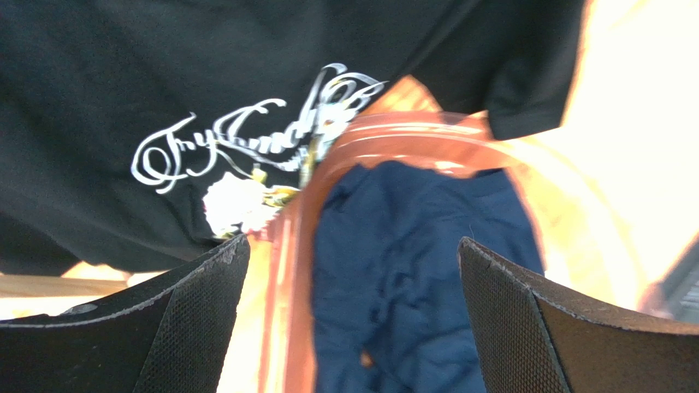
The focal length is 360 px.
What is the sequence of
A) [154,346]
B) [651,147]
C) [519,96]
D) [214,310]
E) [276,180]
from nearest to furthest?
[154,346] → [214,310] → [276,180] → [519,96] → [651,147]

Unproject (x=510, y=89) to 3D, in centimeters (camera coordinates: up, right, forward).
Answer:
(11.0, 15.5, 35.0)

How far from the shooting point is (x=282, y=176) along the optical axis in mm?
313

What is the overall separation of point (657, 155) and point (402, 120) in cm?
36.7

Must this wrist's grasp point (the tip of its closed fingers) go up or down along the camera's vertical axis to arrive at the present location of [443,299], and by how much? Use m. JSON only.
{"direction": "down", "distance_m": 0.084}

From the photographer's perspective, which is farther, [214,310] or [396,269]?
[396,269]

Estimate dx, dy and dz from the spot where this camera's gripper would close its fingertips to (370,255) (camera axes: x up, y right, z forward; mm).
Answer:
(-45, 19, 263)

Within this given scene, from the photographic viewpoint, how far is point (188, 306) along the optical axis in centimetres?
9.4

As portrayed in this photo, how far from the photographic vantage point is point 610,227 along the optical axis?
0.416 metres

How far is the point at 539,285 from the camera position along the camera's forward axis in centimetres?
9.4

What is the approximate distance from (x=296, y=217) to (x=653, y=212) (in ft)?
1.491

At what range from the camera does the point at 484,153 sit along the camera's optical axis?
0.386m

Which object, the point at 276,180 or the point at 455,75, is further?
the point at 455,75

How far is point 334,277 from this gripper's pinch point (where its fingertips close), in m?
0.252

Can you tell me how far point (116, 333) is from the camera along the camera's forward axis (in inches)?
2.60

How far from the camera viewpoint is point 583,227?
40.7cm

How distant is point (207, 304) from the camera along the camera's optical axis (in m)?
0.106

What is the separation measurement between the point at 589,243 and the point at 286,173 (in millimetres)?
355

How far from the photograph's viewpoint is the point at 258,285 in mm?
335

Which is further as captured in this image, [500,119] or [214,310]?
[500,119]

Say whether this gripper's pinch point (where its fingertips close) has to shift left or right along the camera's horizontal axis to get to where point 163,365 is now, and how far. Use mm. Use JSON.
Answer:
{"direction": "left", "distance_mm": 44}

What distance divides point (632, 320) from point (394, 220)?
1.112 ft

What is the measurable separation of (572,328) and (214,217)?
0.287 meters

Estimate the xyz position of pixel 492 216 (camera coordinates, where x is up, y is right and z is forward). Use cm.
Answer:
(-1.9, 15.5, 39.6)

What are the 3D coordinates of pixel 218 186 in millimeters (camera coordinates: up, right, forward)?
(11, -116, 301)

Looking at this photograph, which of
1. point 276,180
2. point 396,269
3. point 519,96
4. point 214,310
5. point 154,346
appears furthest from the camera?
point 396,269

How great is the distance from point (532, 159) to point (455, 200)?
0.093m
